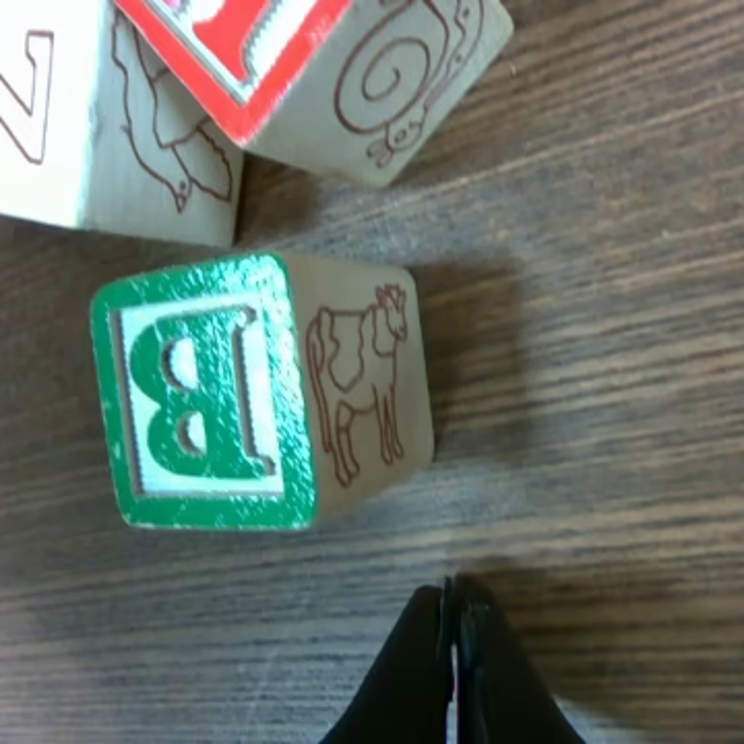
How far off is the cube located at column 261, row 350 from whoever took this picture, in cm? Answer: approx. 7.1 cm
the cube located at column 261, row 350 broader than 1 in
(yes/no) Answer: yes
